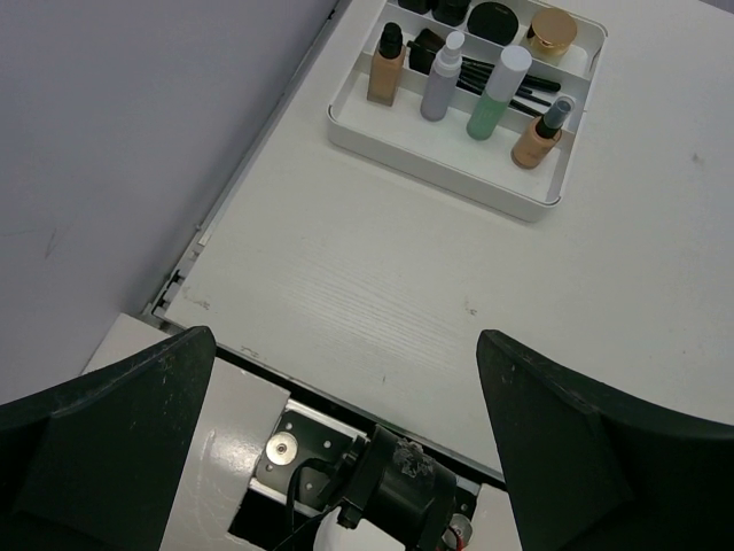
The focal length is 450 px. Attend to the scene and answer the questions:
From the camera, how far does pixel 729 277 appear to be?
50.1 centimetres

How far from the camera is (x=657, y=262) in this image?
1.641 ft

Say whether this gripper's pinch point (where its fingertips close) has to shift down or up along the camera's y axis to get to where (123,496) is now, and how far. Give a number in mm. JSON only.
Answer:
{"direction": "down", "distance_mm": 28}

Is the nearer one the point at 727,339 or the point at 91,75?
the point at 91,75

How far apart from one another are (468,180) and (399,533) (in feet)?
1.14

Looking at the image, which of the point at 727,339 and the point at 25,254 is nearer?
the point at 25,254

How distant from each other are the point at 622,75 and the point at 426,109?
277 millimetres

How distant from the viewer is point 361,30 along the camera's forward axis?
0.56 m

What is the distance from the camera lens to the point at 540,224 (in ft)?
1.65

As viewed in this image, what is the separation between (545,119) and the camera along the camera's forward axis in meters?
0.45

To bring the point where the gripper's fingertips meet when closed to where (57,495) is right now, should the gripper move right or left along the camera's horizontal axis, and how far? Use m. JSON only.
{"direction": "left", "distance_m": 0.045}

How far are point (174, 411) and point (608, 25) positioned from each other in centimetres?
71.4

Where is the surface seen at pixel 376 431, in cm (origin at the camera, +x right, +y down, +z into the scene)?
(1.0, 10.3, 31.3)

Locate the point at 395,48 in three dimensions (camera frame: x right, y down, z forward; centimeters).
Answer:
(3.3, -23.8, 45.3)

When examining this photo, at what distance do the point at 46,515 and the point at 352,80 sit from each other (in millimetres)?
526

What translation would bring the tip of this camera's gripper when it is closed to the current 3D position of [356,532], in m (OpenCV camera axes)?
(0.002, 0.135, 0.122)

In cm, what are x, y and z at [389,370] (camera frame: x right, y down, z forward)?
(2.7, 8.7, 44.8)

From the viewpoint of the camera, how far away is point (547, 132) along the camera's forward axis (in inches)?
18.23

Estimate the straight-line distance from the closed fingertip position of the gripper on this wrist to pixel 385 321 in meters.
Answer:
0.31

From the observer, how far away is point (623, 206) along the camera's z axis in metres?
0.52

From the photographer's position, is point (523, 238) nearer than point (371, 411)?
No

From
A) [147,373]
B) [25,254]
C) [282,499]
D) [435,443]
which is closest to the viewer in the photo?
[147,373]

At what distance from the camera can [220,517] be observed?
0.40m

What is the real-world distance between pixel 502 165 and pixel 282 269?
27.8 centimetres

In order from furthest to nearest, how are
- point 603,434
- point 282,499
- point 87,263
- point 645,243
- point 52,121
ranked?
point 645,243 > point 282,499 > point 87,263 > point 52,121 > point 603,434

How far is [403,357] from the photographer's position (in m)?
0.45

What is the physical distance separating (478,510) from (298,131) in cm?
43.9
